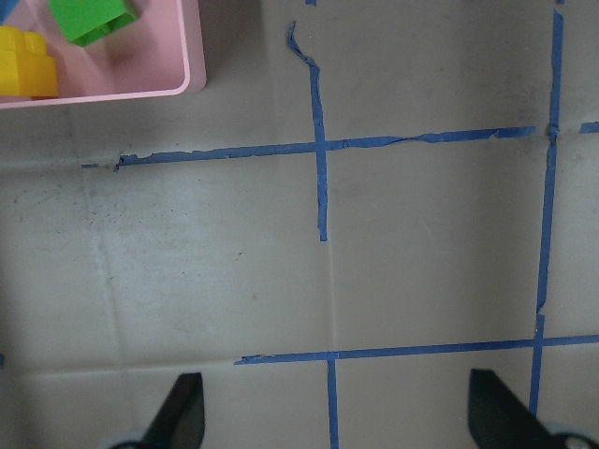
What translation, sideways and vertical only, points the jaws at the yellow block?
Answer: Left 25.7 centimetres, up 16.9 centimetres.
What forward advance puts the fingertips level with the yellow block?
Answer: 24.6 centimetres.
